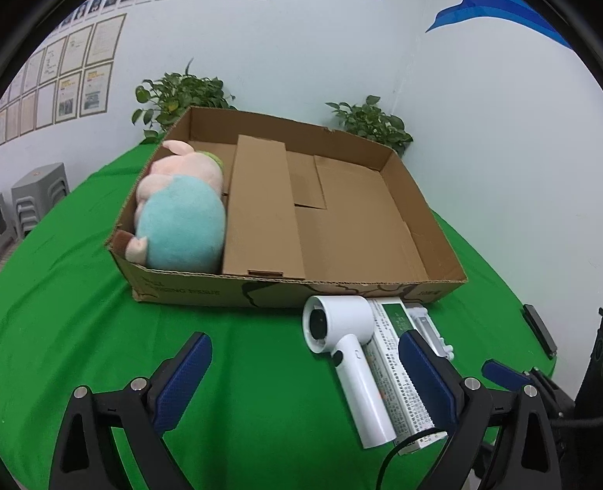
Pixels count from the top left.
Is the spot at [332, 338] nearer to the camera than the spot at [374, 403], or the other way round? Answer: The spot at [374, 403].
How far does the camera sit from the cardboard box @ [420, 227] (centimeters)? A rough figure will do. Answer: 46 cm.
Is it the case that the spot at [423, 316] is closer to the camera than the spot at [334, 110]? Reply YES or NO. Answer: YES.
